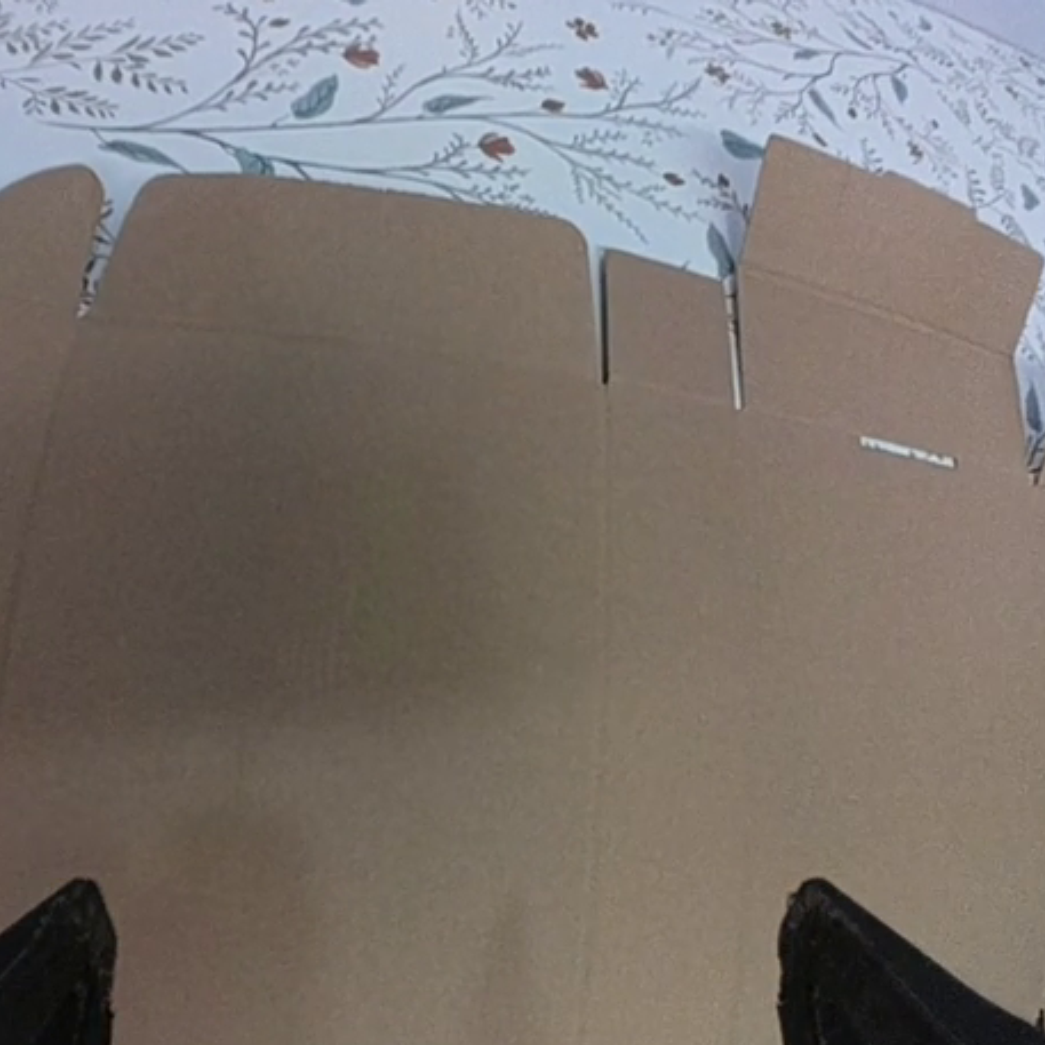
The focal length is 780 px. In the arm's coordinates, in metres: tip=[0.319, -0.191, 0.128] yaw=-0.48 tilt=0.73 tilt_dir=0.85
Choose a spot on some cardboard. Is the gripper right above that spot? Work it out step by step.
Cardboard: at (369, 607)
Spot straight below the gripper: (354, 836)
Gap right in the image ≈ 0.004 m
Gap up in the image ≈ 0.068 m
Image right, in the arm's axes = (cos(yaw), sin(yaw)) = (cos(-0.48), sin(-0.48)) = (0.887, -0.462)
Image up, in the arm's axes = (-sin(yaw), cos(yaw)) = (0.462, 0.887)
Move = gap right · image right + gap up · image up = 0.004 · (0.887, -0.462) + 0.068 · (0.462, 0.887) = (0.035, 0.058) m
New position = tip + move = (0.319, -0.191) + (0.035, 0.058) = (0.354, -0.133) m
Length of the move = √(0.035² + 0.058²) = 0.068 m
Lined up (within 0.02 m)? 0.068 ≥ 0.02, so no
